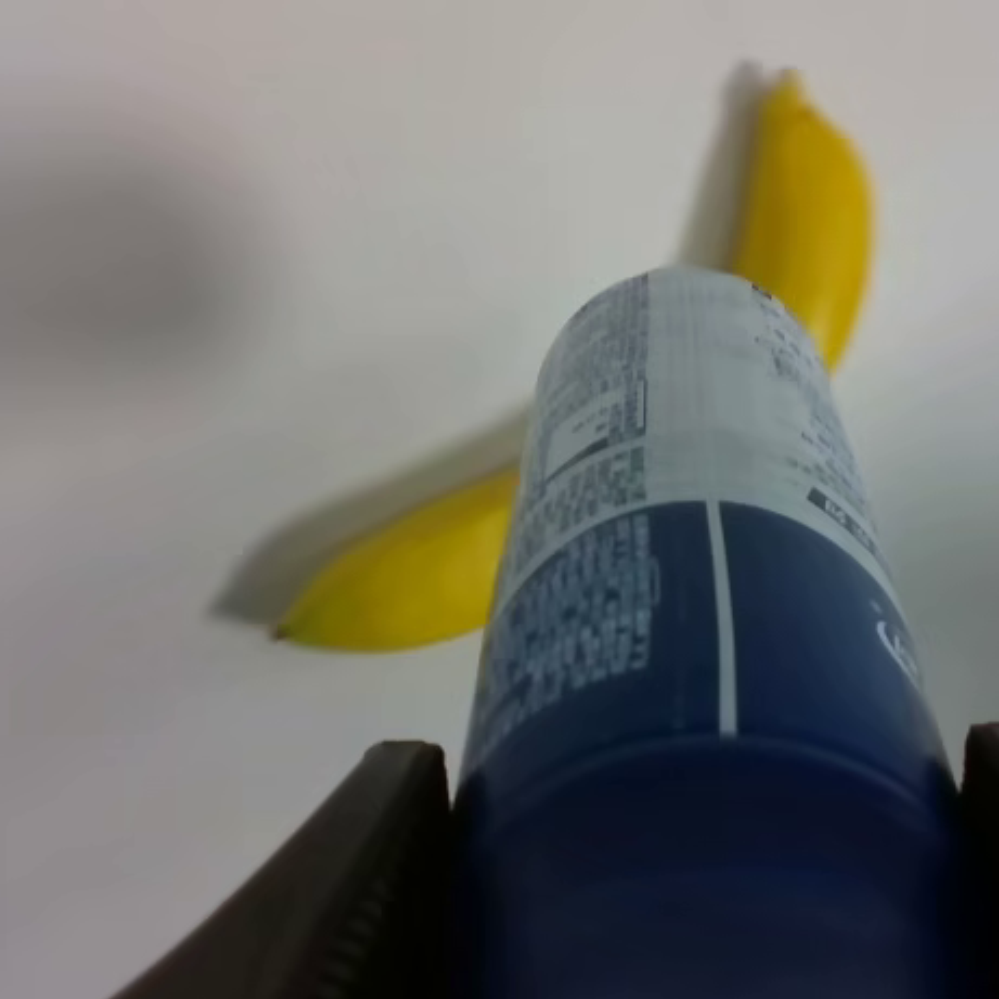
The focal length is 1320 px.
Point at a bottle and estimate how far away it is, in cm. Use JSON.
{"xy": [709, 846], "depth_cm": 8.9}
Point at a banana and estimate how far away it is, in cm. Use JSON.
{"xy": [410, 586], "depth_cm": 30.2}
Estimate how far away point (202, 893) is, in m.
0.329
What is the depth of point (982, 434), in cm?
41.2
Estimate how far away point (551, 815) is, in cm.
9.4
